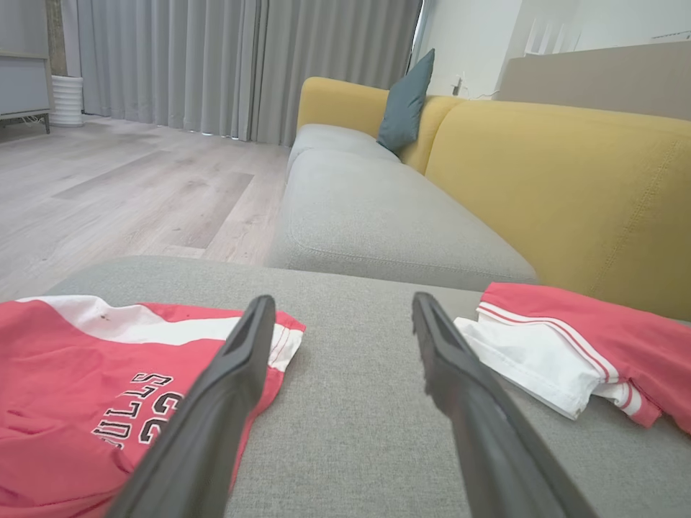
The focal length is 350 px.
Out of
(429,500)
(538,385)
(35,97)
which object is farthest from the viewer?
(35,97)

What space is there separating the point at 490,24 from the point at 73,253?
87.42 inches

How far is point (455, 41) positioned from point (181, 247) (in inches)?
87.44

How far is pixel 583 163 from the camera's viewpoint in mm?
738

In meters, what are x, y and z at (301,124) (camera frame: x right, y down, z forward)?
(-0.346, -1.072, 2.835)

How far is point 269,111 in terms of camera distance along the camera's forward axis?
3.546 meters

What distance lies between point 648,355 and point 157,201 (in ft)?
5.873

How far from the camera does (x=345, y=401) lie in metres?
0.270

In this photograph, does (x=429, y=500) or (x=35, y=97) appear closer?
(x=429, y=500)

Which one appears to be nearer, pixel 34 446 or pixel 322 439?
pixel 34 446

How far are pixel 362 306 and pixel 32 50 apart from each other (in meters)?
3.662

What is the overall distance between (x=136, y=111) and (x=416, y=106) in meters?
2.987

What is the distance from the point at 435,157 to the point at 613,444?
145.5 centimetres

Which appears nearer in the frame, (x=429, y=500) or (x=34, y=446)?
(x=34, y=446)

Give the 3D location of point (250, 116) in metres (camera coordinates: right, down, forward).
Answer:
(-0.941, -1.411, 3.509)

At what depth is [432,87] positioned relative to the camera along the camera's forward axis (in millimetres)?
2719

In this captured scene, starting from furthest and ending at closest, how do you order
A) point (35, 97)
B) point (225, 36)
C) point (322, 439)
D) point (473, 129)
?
point (225, 36), point (35, 97), point (473, 129), point (322, 439)

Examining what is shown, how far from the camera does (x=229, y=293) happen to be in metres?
0.392

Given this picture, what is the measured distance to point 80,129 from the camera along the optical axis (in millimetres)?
2746

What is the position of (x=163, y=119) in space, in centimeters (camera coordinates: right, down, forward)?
(-180.5, -138.7, 347.7)

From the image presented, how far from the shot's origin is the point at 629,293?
0.666 metres

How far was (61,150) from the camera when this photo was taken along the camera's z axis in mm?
2103

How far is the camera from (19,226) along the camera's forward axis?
118.5 centimetres
